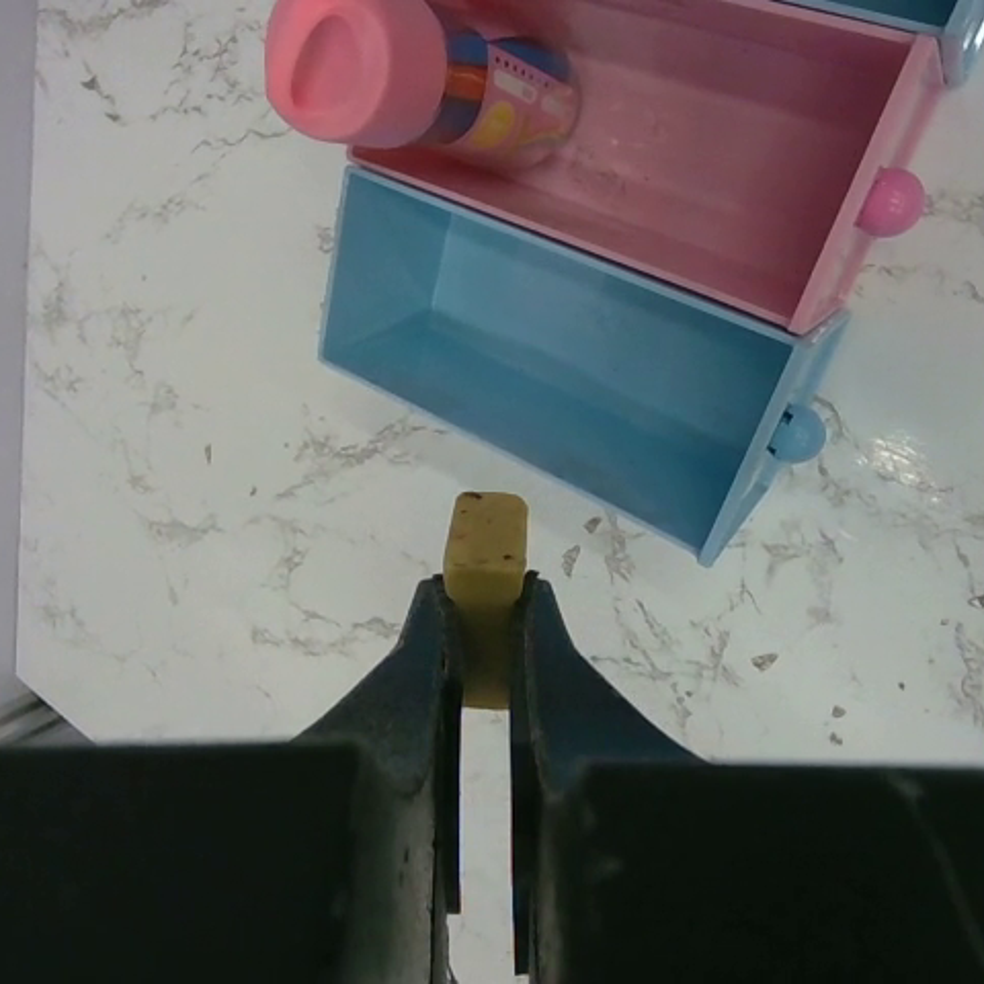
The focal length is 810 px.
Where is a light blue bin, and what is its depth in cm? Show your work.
Position in the image: (657, 398)
Edges: (328, 305), (816, 452)
Apparent size = √((816 − 328)² + (452 − 305)²) = 510 px
Real size ≈ 18.2 cm
Depth = focal length × real size ÷ apparent size = 810 × 18.2 ÷ 510 = 28.9 cm
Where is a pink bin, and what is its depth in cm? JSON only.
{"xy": [732, 158], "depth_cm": 28.2}
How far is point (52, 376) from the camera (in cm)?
51.3
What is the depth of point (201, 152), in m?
0.403
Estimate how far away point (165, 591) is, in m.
0.514
